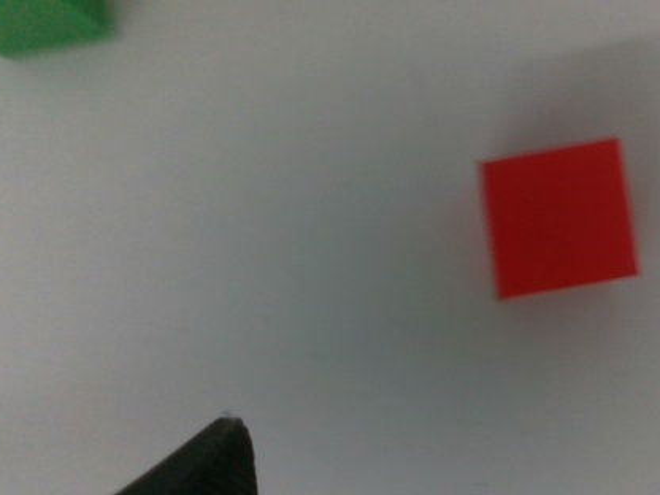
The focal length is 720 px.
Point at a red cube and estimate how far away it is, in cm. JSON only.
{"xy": [559, 218], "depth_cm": 24.2}
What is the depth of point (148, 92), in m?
0.31
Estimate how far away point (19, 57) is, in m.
0.31
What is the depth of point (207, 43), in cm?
30.6
